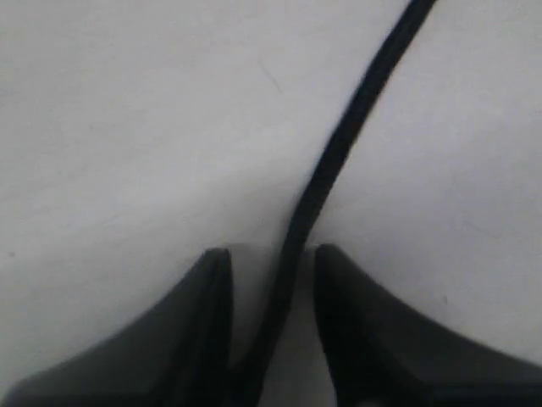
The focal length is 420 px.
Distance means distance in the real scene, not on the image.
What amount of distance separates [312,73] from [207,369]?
0.084m

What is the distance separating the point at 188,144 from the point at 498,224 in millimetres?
91

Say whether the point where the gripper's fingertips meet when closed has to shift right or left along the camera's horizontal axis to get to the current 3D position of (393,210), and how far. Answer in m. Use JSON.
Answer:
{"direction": "right", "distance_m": 0.033}

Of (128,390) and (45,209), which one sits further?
(45,209)

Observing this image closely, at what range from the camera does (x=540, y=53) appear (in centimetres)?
12.0

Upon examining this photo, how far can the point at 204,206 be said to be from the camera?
12.2 cm

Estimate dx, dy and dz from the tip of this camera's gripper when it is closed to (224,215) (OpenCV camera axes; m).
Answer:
(-0.015, -0.023, 0.002)

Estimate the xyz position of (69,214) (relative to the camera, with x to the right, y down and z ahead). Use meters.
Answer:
(-0.059, 0.009, 0.125)

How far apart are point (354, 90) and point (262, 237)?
51 mm

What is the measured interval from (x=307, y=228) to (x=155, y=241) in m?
0.045

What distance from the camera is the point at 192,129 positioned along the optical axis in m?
0.125

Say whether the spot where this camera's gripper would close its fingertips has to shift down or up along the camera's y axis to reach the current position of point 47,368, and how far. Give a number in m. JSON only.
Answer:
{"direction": "down", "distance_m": 0.021}

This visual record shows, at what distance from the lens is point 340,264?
0.101 meters

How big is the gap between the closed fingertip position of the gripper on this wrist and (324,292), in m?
0.021

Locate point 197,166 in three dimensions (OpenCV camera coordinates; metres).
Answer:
(-0.021, -0.005, 0.124)

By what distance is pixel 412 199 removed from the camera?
0.389ft

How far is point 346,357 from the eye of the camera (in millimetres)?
84

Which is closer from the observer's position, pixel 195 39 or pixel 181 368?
pixel 181 368

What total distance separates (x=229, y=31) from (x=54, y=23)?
0.055 m

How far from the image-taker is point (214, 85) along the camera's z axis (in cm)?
12.6

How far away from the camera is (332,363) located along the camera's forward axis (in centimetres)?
10.0

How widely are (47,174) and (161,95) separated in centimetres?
4.2

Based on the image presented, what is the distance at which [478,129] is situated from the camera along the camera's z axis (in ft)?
0.391

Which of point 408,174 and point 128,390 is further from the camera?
point 408,174

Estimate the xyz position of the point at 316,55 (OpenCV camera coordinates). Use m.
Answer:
(0.014, -0.038, 0.124)
